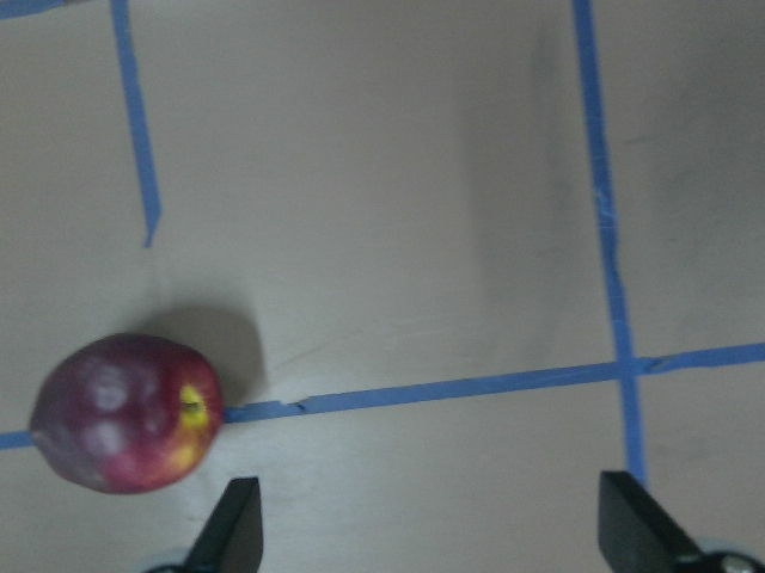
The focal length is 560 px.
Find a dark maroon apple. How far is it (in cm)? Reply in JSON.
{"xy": [128, 412], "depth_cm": 24.8}
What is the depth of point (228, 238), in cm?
30.3
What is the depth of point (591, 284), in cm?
29.4
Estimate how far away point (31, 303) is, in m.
0.31
